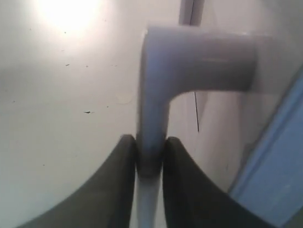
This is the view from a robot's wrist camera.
Query: What two moves in the plane normal to the approach direction would put the TCP in line with the handle bar at (x=153, y=123)? Report lengths in centimetres. Say it as you would aloud.
Result: zero centimetres to the right, then two centimetres up
